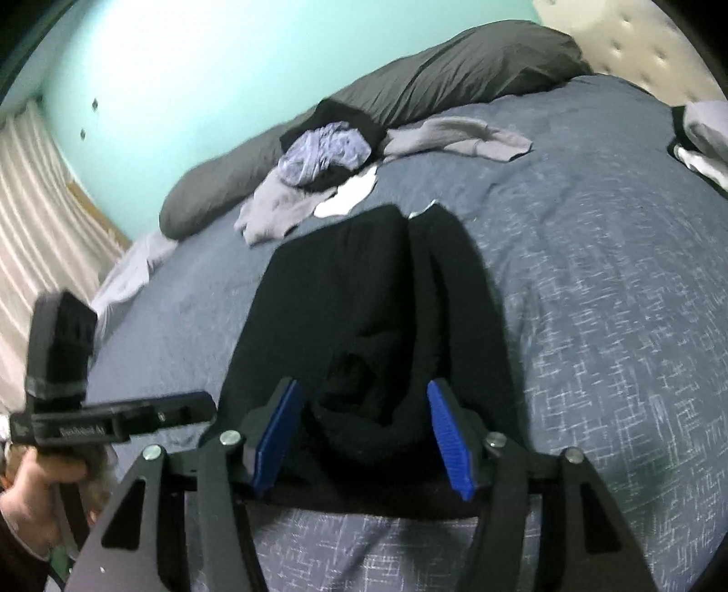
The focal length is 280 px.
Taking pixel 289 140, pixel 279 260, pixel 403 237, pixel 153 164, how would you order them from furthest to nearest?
pixel 153 164, pixel 289 140, pixel 279 260, pixel 403 237

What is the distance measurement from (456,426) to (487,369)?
0.264ft

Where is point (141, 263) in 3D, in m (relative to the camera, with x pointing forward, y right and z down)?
(1.054, -1.101, -0.242)

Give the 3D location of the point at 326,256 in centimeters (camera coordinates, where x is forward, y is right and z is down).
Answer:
(29.3, -3.9, -6.0)

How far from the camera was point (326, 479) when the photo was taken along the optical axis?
14.2cm

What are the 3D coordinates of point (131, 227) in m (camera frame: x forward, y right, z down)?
(1.406, -1.640, -0.603)

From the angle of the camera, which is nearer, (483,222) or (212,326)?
(483,222)

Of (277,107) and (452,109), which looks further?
(277,107)

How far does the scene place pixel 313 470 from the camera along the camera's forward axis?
144 millimetres

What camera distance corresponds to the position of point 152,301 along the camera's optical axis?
738 millimetres

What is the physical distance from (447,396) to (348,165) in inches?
20.59

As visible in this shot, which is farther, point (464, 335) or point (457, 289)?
point (457, 289)

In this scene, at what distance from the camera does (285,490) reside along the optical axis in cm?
15.2

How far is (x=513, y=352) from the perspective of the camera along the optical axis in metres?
0.173

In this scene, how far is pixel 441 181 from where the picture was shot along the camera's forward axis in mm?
375

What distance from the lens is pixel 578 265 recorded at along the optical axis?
0.594ft

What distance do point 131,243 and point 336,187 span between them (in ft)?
6.481

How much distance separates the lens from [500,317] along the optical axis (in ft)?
0.639

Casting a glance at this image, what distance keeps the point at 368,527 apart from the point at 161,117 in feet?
5.601

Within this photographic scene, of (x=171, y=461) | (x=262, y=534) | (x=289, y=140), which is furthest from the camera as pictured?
(x=289, y=140)

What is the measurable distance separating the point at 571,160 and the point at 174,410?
1.678 ft

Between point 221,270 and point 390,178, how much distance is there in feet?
1.275

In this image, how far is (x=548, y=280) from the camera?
0.622 ft
